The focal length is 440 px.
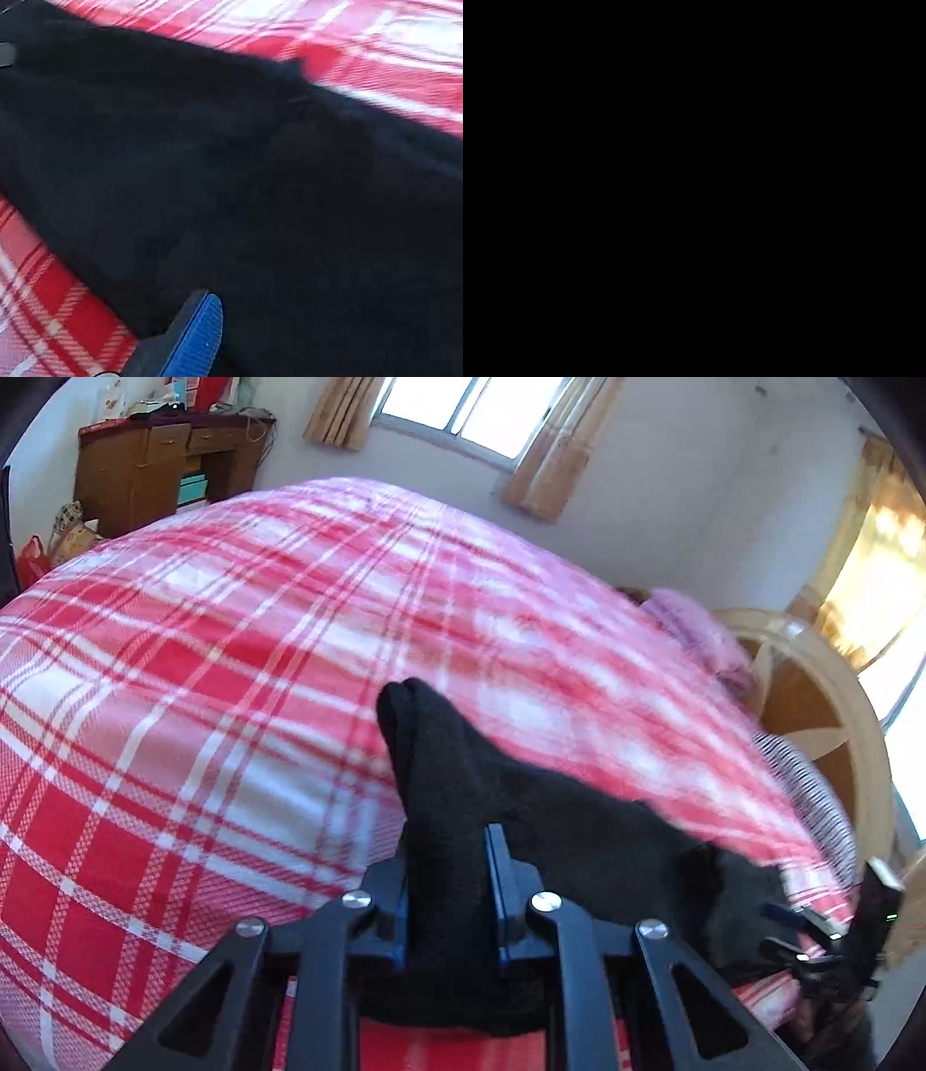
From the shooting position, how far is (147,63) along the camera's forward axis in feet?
0.993

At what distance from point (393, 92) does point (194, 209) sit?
5.17 inches

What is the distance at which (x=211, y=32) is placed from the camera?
35.2 cm

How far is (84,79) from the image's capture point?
1.041ft

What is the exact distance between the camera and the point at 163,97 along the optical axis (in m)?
0.276

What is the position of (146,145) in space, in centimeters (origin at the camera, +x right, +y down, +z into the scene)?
(-5.1, -2.4, 25.2)

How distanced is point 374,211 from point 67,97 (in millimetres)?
244

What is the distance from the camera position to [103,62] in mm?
321

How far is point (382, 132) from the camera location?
0.632 feet

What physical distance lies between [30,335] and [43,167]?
11.1 centimetres

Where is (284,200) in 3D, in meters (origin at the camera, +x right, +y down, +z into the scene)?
(0.023, 0.006, 0.193)

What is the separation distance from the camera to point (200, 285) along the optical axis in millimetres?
181

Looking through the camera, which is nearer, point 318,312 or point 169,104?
point 318,312

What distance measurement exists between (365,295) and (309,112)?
0.342 feet

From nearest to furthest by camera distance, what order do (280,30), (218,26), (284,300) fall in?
(284,300), (280,30), (218,26)

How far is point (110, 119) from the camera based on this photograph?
0.278 m

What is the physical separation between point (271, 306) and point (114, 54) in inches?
9.47

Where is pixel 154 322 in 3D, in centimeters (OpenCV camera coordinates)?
(-3.5, 5.7, 18.2)

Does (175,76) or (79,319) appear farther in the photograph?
(175,76)

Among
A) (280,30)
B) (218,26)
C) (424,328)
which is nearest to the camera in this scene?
(424,328)

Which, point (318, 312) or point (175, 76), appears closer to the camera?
point (318, 312)

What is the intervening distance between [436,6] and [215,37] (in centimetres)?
17.8

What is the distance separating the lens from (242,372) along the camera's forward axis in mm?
152
